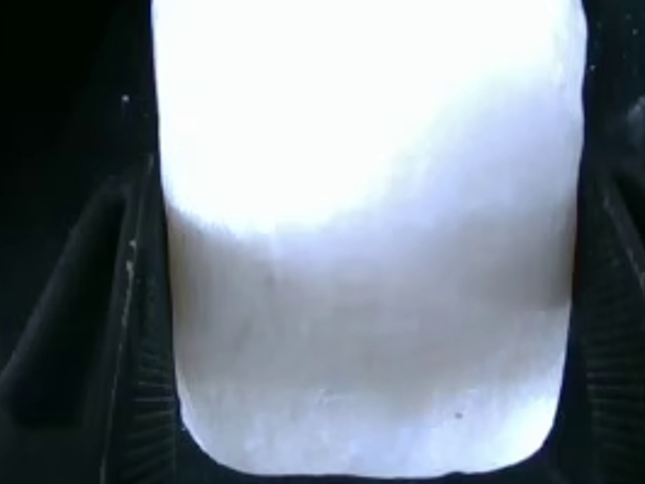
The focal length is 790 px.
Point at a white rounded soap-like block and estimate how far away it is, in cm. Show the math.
Position in the image: (371, 30)
Endpoints: (164, 192), (575, 192)
Apparent size = 575 - 164 = 411 px
Actual size ~ 5.4 cm
Depth = focal length * actual size / apparent size = 790 * 5.4 / 411 = 10.4 cm
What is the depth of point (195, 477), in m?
0.146
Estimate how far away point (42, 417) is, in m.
0.078
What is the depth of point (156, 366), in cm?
9.4
